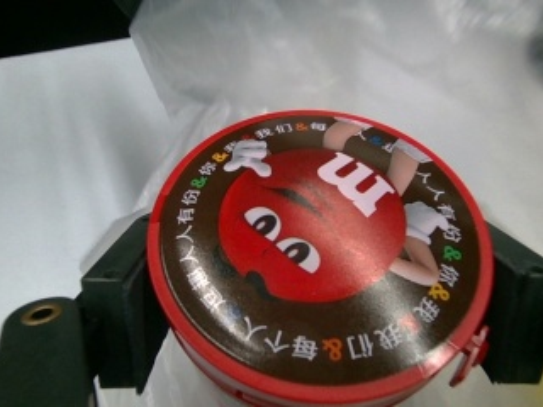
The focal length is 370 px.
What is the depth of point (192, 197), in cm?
7.9
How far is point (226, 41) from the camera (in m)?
0.272
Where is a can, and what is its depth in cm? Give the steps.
Pixel: (319, 243)
Edge pixels: (148, 257), (491, 257)
Apparent span = 491 - 148 = 343 px
Real span: about 6.6 cm
Distance = focal length * real span / apparent span = 370 * 6.6 / 343 = 7.1 cm
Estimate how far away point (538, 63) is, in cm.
26.3
